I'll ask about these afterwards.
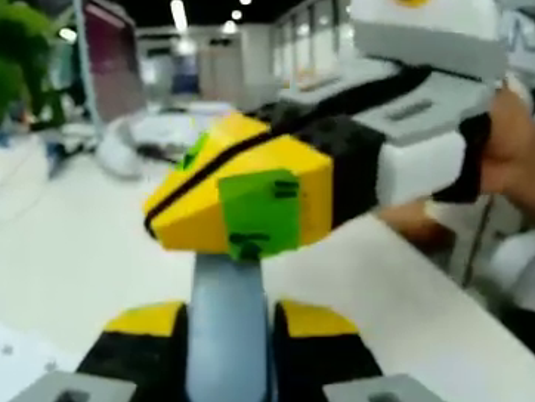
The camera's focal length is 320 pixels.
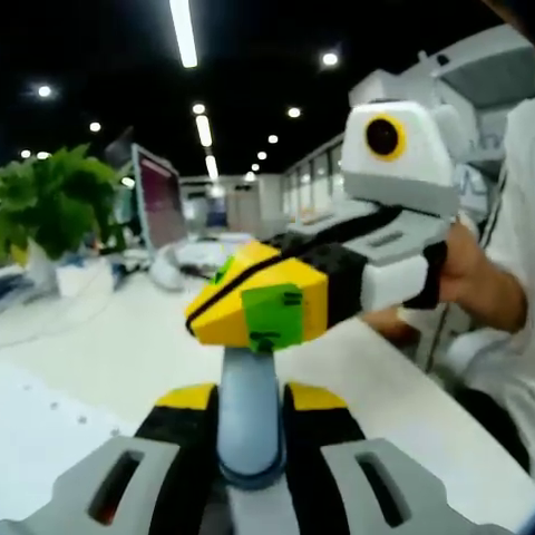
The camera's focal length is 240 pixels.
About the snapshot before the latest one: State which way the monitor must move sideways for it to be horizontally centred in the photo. right
